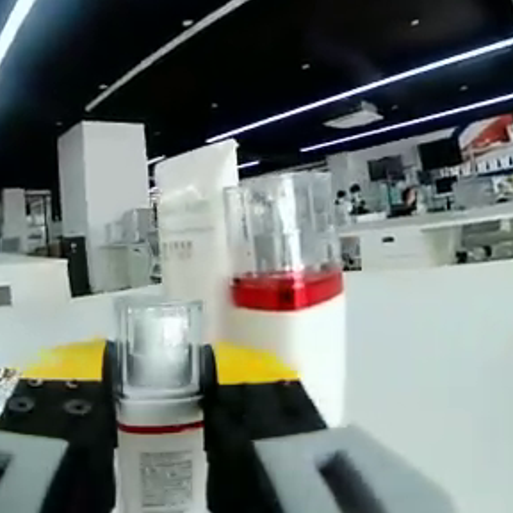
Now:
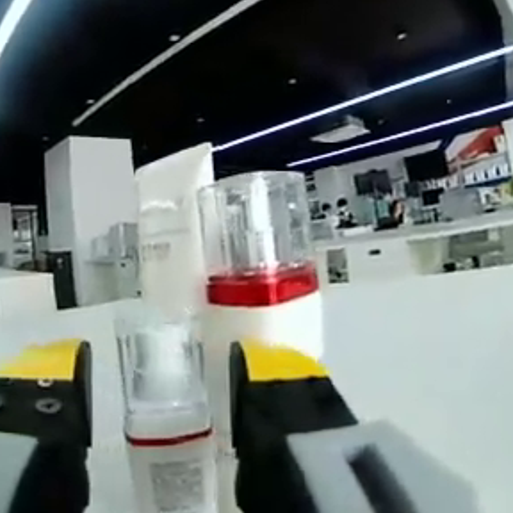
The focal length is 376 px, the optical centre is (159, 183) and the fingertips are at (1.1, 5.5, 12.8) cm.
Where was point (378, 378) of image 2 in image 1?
[392, 375]
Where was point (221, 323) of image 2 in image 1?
[246, 326]
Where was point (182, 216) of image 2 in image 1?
[205, 214]
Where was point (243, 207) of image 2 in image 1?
[269, 208]
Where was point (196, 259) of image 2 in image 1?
[220, 259]
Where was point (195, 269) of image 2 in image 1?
[218, 269]
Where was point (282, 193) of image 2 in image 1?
[309, 195]
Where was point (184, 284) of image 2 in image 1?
[207, 283]
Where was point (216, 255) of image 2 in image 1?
[241, 256]
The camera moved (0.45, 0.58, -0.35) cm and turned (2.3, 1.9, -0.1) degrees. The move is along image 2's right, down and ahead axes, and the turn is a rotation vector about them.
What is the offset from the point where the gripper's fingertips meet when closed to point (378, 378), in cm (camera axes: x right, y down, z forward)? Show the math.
Match in image 1: (392, 375)
Lens distortion: too large to triangulate
Estimated depth ≈ 25.7 cm
Right of the camera ≈ 19.3 cm
Down from the camera ≈ 17.2 cm
From the fingertips = (right, down, depth) - fingertips = (19.3, 17.2, 25.7) - (1.1, 5.5, 12.8) = (18.2, 11.7, 12.9) cm
Would closing now pinch that exact spot? no
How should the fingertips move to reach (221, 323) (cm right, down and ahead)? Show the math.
Match in image 1: (246, 326)
Lens distortion: significant, but it mostly cancels in the depth
With the camera's turn undone = (246, 326) rotated by (-2.3, -1.9, 0.1) degrees = (234, 343)
Shift in y = 343 - 323 = 20 px
Pixels from centre = 343 - 183 = 160 px
Depth = (focal length * move down - pixels from centre * move ahead) / shift = (376 * 0.58 - 160 * (-0.35)) / 20 = (218.08 - (-56)) / 20 = 274.08 / 20 = 13.7 cm
Right of the camera ≈ 2.4 cm
Down from the camera ≈ 5.4 cm
From the fingertips = (right, down, depth) - fingertips = (2.4, 5.4, 13.7) - (1.1, 5.5, 12.8) = (1.3, -0.1, 0.9) cm
Would closing now pinch that exact spot? maybe
